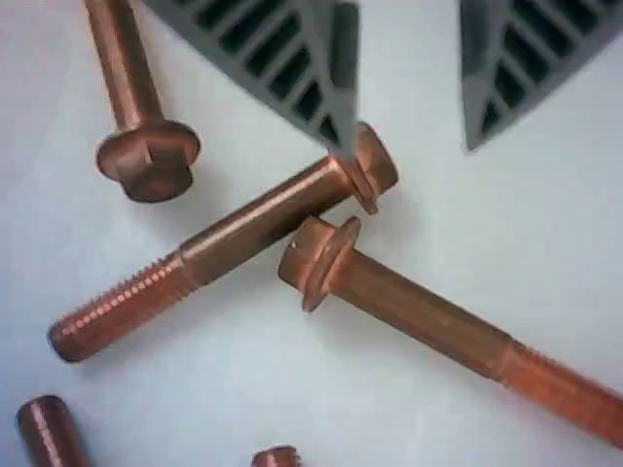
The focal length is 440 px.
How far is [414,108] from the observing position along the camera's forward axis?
0.552 ft

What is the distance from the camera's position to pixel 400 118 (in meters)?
0.169

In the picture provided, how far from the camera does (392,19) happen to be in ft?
0.522

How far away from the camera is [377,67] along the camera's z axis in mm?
164

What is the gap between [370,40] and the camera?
161 millimetres

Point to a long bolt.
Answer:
(224, 259)

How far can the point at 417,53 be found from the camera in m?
0.162

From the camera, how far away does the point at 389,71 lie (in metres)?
0.164
